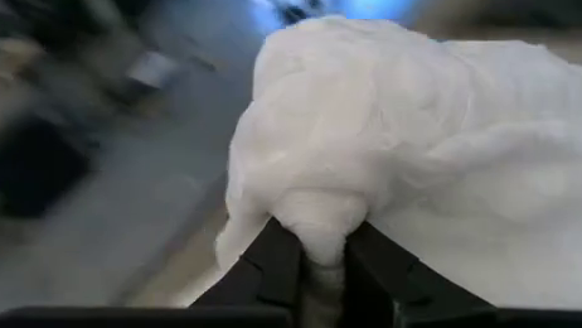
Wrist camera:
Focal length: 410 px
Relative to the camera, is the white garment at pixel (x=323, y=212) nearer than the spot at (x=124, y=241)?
yes

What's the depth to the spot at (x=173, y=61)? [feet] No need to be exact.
approx. 10 feet

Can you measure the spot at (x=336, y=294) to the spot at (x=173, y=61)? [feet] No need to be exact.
approx. 11 feet

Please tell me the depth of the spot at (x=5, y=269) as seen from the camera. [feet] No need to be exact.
approx. 7 feet

